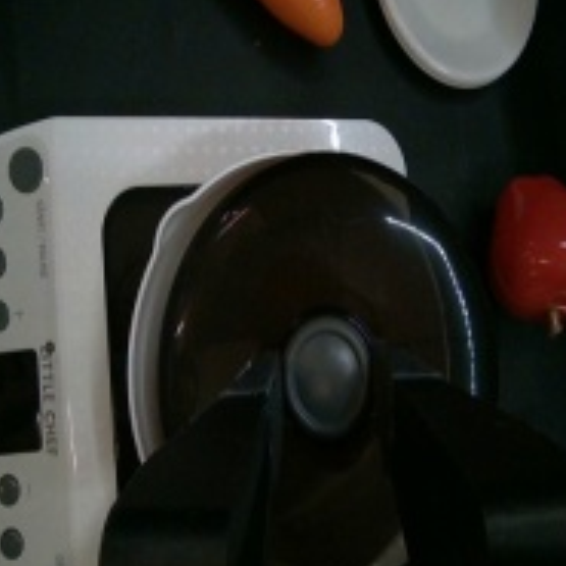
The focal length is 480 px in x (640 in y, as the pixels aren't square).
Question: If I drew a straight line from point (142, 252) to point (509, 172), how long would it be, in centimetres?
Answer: 18.0

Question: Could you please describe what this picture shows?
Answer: The picture shows a dark gripper over a pot with a dark, shiny lid on a white toy cooktop, with a red item, an orange item and a pale dish nearby on a dark surface.

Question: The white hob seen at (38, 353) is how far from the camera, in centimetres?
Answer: 17.0

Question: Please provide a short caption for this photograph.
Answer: Lidded pot on a toy cooktop

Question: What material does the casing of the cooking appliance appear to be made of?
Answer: White plastic

